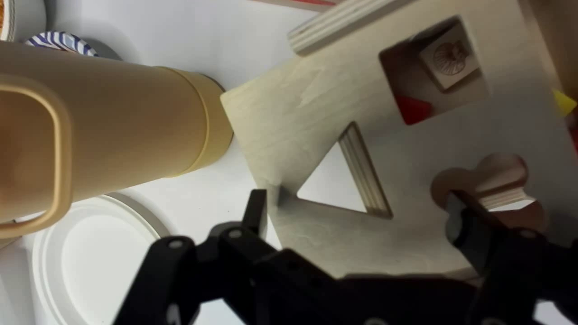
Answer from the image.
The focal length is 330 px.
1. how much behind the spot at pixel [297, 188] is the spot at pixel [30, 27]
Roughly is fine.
167 mm
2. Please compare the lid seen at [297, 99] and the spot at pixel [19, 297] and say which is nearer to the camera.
the lid seen at [297, 99]
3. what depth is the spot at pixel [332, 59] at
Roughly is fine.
152 mm
